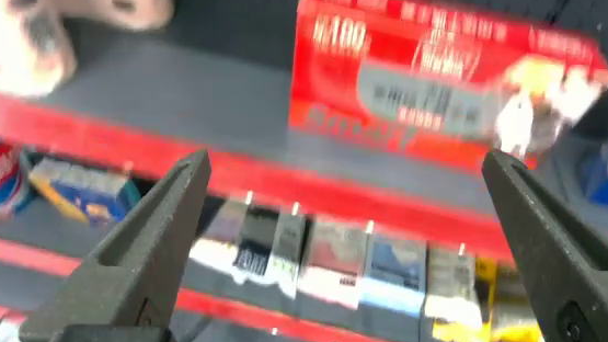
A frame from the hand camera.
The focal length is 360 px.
Measured from the camera, the red box located at (443, 76) is 282mm away.
Relative to the camera, the surface at (343, 88) sits at a depth of 312mm.
Out of the surface at (193, 44) and the surface at (308, 255), closest to the camera is the surface at (193, 44).
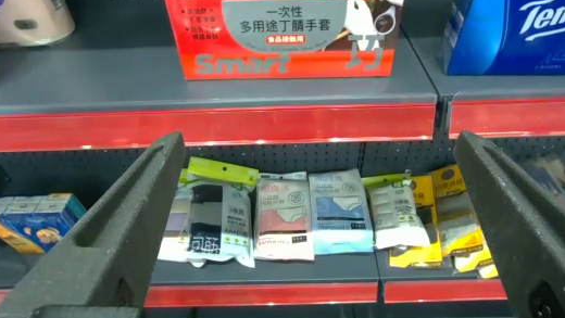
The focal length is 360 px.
Measured from the camera, the surface at (22, 212) is 652mm away.
Relative to the camera, the surface at (196, 263) sits at a depth of 702mm.
Out of the surface at (36, 26) and the red box located at (291, 21), closest to the camera is the red box located at (291, 21).
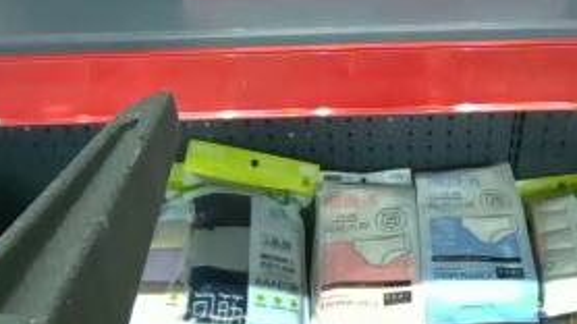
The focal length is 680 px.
Measured from the camera, the surface at (505, 138) is 808mm away.
Relative to the camera, the surface at (391, 262) sits at a depth of 735mm.
Out of the surface at (214, 165) and the surface at (241, 113), closest to the camera is the surface at (241, 113).
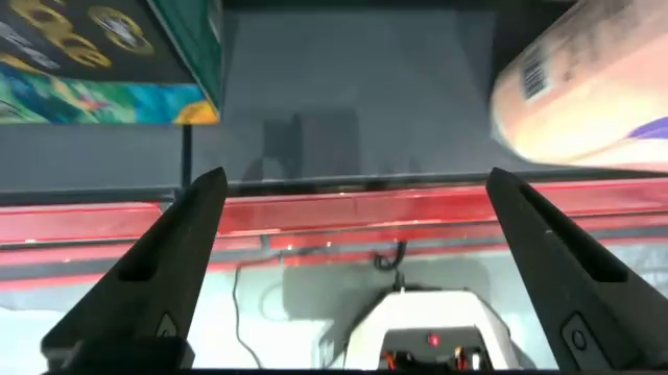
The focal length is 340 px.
Measured from the camera, the green box located at (104, 63) is 154mm away.
Relative to the camera, the white pack located at (585, 104) sits at a depth of 179mm.
Out of the surface at (386, 356) and the surface at (553, 97), closest to the camera is the surface at (553, 97).
